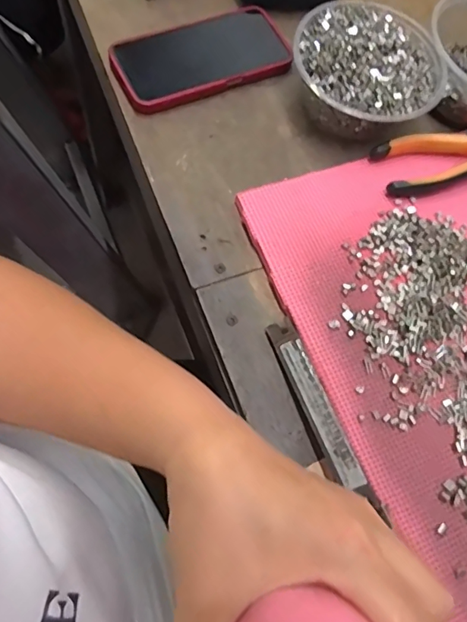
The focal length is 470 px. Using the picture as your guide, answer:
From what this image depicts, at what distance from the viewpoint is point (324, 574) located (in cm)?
17.6

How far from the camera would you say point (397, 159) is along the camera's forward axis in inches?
16.85

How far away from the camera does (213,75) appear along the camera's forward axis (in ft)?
1.447

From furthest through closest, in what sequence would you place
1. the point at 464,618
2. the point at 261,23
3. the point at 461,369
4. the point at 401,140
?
1. the point at 261,23
2. the point at 401,140
3. the point at 461,369
4. the point at 464,618

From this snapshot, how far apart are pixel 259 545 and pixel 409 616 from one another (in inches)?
2.18

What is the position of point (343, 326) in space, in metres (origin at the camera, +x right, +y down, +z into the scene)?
(0.085, 0.011, 0.368)

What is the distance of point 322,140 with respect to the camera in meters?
0.450

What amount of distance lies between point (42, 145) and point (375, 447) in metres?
0.943

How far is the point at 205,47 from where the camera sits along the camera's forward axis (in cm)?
45.1

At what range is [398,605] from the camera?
0.167m

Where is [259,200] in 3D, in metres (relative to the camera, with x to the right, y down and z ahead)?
(0.022, -0.094, 0.399)

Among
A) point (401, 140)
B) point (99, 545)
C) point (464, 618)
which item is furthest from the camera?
point (401, 140)

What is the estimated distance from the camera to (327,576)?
176mm

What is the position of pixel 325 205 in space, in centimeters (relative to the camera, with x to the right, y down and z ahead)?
(7.9, -9.1, 40.4)

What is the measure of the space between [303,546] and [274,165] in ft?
1.111

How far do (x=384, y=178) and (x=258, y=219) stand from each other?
0.412 ft

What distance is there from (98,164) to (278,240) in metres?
0.831

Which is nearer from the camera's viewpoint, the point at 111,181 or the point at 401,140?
the point at 401,140

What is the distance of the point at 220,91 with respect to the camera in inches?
17.58

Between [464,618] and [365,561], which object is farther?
[464,618]

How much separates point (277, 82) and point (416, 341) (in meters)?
0.286

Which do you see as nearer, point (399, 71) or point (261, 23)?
point (399, 71)

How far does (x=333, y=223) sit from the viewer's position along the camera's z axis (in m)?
0.399
